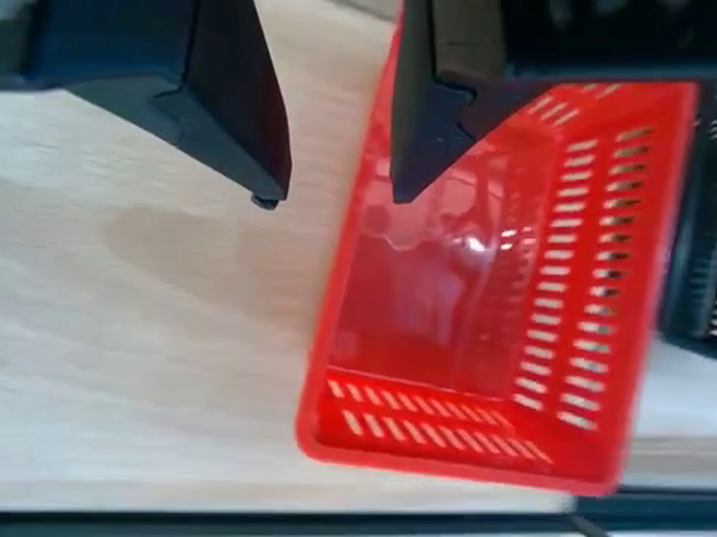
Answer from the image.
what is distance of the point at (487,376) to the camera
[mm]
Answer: Around 211 millimetres.
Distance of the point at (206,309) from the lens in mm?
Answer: Around 179 millimetres.
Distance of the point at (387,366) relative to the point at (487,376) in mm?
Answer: Around 47 millimetres.
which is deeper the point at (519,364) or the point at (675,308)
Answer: The point at (675,308).
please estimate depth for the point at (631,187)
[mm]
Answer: Around 188 millimetres.
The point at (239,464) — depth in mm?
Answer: Around 181 millimetres.
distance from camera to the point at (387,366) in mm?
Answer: Around 198 millimetres.
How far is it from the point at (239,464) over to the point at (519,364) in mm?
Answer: Around 124 millimetres.
